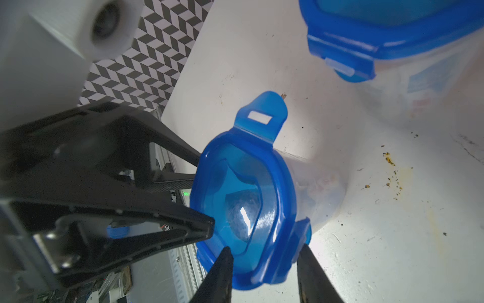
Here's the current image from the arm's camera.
Prompt: How far ahead of the fingertips, along the gripper's axis, is the lid at [358, 32]?
Response: 14 mm.

Prompt: How far sideways must you move the gripper to be aligned with the lid at [358, 32]?
Response: 38 mm right.

Prompt: up or down in the picture so the gripper points at the lid at [358, 32]
Response: Up.

